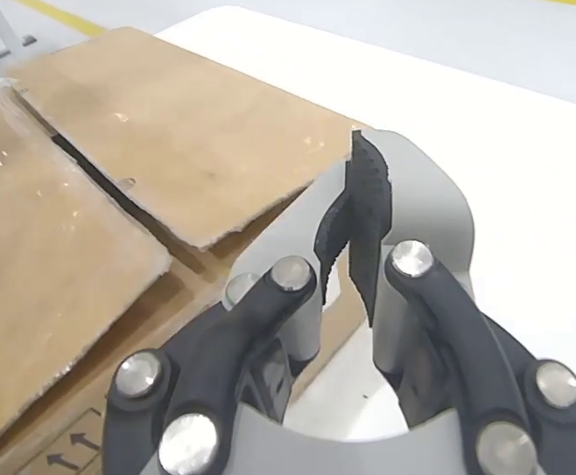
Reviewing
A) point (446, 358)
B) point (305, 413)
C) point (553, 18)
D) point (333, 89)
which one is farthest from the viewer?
point (553, 18)

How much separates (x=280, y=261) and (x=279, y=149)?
0.490ft

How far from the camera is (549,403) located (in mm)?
67

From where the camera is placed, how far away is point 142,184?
23.4 centimetres

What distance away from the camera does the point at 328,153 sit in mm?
221

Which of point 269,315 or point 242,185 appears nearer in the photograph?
point 269,315

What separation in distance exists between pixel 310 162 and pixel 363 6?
2131 millimetres

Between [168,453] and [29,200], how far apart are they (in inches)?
8.74

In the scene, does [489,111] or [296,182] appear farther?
[489,111]

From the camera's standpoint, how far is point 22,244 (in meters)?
0.23

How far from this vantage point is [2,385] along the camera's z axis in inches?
7.14

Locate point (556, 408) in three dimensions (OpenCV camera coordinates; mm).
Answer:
(43, 29, 67)

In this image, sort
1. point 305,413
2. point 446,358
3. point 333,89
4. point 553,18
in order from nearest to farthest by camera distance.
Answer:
point 446,358, point 305,413, point 333,89, point 553,18

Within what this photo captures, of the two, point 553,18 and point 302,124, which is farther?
point 553,18

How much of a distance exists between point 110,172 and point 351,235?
175mm

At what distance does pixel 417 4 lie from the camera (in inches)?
74.32

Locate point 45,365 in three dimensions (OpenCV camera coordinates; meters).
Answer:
(-0.091, 0.047, 0.181)

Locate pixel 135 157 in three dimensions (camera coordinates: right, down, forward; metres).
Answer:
(-0.088, -0.046, 0.252)

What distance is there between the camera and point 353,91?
1.746 ft

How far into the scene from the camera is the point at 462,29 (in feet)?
5.51

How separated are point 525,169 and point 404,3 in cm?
193.0

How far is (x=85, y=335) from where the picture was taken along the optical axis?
18.5cm
